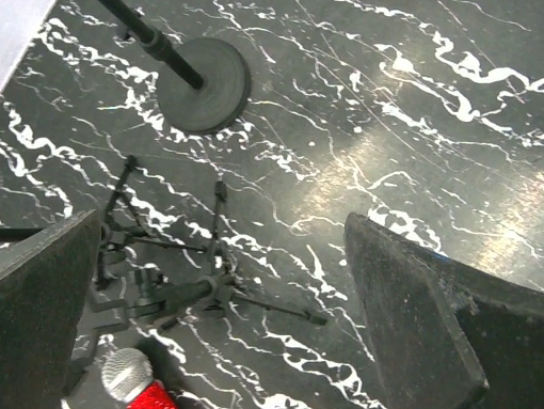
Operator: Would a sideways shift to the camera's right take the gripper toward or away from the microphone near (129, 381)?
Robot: away from
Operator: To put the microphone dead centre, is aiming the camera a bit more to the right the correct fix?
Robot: no
